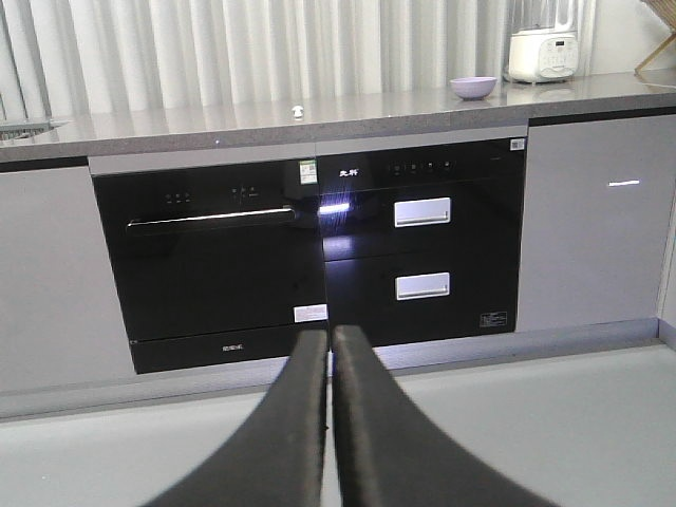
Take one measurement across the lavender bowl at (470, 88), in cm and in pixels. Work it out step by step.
True size ≈ 11.2 cm
Opposite edges: (452, 88), (492, 88)
Apparent size = 492 − 452 = 40 px
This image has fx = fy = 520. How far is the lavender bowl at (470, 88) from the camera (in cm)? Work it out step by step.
Depth = focal length × true size / apparent size = 520 × 11.2 / 40 = 145.6 cm
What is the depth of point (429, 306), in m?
1.606
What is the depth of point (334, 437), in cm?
11.0
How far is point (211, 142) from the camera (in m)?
1.357
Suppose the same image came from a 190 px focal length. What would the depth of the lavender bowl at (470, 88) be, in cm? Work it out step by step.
Depth = focal length × true size / apparent size = 190 × 11.2 / 40 = 53.2 cm
